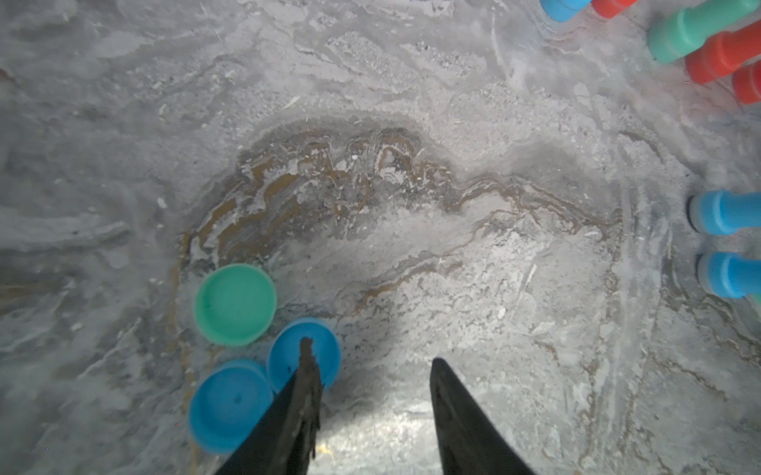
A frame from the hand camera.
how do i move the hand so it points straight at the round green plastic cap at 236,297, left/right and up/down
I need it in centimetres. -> 5.0 left, then 2.3 up
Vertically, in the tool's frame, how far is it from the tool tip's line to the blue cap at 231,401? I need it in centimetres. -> 0.6 down
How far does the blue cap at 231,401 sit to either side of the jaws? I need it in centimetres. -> 5.0 left
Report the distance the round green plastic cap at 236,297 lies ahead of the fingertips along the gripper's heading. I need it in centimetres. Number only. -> 1.2
